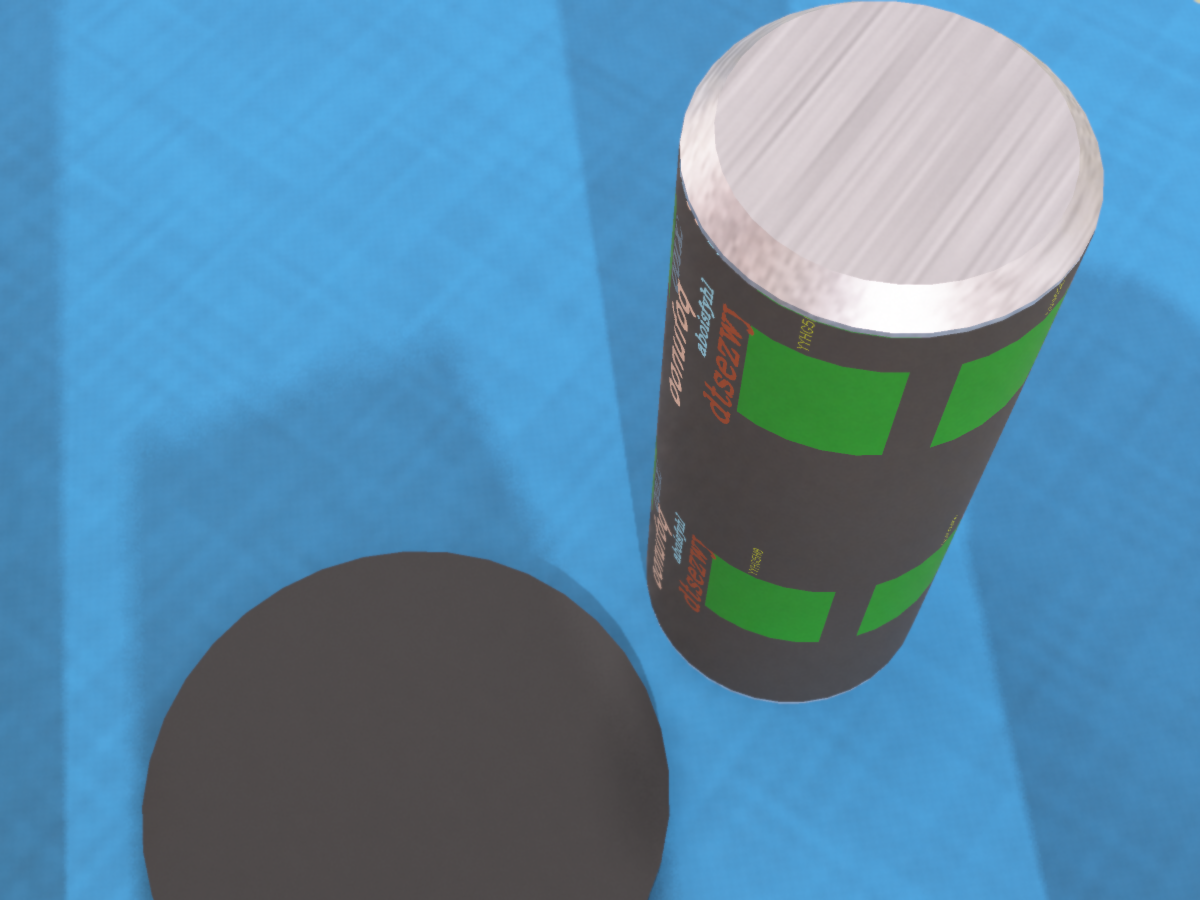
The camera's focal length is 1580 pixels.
By what amount is the spot at [928, 1] deeper than the can near [849, 328] (cm)?
Answer: 20.2
Guess how far the spot at [980, 417] is from the lens. Use cm.
Answer: 21.1
Which is closer to the camera if you compare the spot at [199, 111] and the spot at [174, 783]?
Answer: spot at [174, 783]
Camera distance of the spot at [642, 514] (cm)?
Answer: 31.9
What depth would a depth sensor at the camera report for the spot at [1075, 795] (cm)?
Answer: 29.2
is the camera less than 20 cm away from the spot at [260, 51]
(Y/N)
Answer: N
how far away is the can near [849, 328] from the spot at [260, 51]
Use cm.
Answer: 23.6
Measure the straight-line distance from the spot at [980, 417] to the spot at [174, 783]. Use cm.
Answer: 16.3
